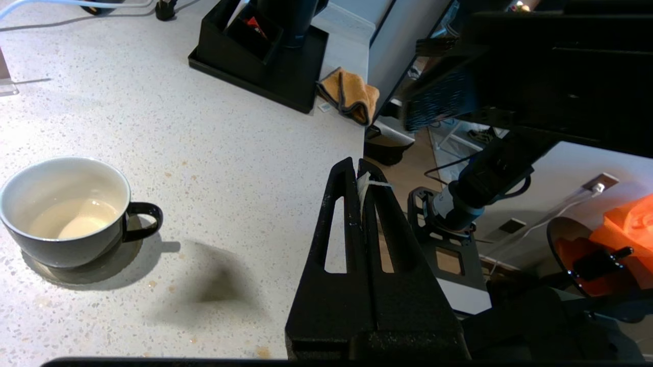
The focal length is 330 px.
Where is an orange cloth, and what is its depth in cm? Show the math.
Position in the image: (349, 94)
Endpoints: (326, 75), (375, 113)
Size in the image = sqrt((375 - 326)^2 + (113 - 75)^2) = 62 px
Actual size ≈ 13.8 cm
Distance = focal length * actual size / size in the image = 330 * 13.8 / 62 = 73.5 cm
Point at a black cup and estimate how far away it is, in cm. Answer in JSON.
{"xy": [67, 209], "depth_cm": 31.1}
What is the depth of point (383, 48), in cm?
101.5
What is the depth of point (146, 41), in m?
0.57
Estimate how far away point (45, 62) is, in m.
0.46
